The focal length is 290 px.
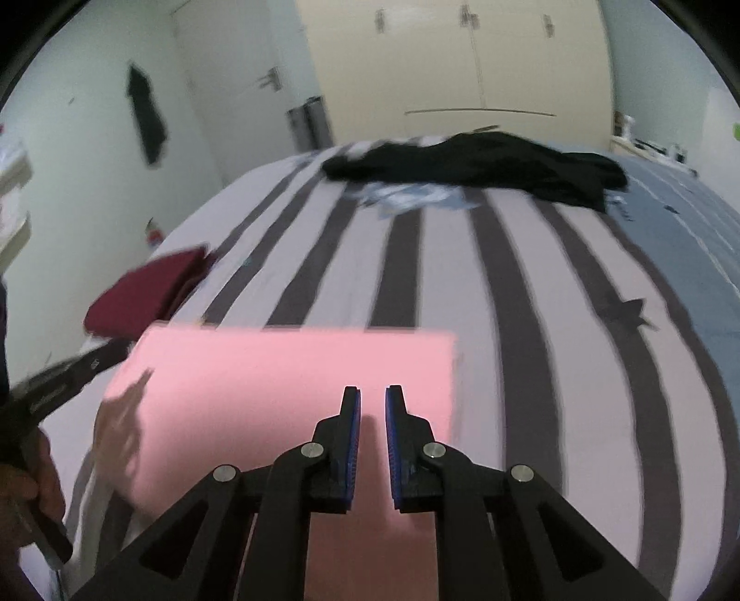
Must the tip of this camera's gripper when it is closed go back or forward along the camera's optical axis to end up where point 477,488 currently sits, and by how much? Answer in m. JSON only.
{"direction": "back", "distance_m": 0.070}

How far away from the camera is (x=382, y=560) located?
0.340ft

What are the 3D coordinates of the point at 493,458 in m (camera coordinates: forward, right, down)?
(0.137, 0.070, 0.078)

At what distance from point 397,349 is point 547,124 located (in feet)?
5.145

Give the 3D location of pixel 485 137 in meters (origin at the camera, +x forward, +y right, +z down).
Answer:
(0.377, 0.196, -0.307)

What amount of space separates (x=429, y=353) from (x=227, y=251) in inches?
14.77

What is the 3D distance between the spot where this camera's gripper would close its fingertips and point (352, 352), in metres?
0.060

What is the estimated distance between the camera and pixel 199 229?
54.5cm

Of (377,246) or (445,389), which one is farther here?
(377,246)

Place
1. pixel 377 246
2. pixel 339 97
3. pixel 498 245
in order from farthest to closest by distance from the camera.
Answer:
pixel 339 97
pixel 377 246
pixel 498 245

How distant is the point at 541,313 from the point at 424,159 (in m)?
0.361

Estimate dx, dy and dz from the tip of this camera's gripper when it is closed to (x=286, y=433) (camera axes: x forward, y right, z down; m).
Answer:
(0.025, -0.049, 0.030)

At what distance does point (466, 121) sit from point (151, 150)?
203.8 cm

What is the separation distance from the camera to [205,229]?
52.6 centimetres

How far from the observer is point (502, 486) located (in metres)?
0.063

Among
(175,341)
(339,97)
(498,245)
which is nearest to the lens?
(175,341)

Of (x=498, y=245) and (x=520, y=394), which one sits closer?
(x=520, y=394)

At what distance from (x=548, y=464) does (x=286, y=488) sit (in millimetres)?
143

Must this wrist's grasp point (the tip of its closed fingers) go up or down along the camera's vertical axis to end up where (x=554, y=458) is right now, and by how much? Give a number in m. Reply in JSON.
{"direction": "down", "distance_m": 0.042}

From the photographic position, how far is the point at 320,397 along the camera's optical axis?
16.7cm

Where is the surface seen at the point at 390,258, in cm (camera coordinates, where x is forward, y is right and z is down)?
(29.8, 2.2, -6.7)

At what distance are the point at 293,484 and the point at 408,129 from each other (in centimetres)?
151.8

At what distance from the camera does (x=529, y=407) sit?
5.97 inches

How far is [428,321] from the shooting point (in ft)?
0.733

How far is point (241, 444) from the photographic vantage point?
0.502 ft

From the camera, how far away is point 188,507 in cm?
5.0

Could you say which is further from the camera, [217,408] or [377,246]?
[377,246]
